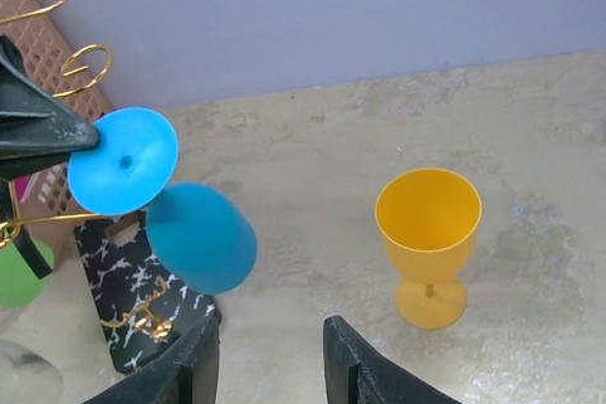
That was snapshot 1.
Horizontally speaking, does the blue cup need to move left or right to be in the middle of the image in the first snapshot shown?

right

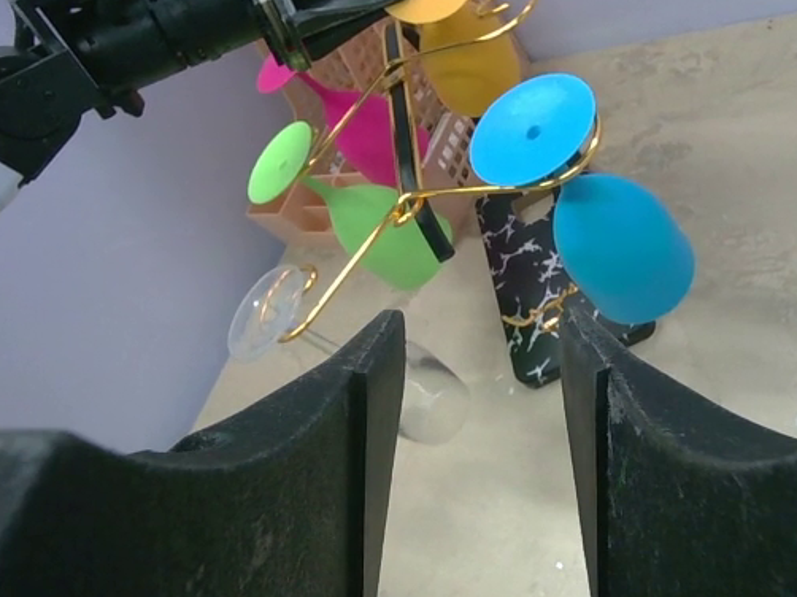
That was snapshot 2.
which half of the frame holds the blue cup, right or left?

right

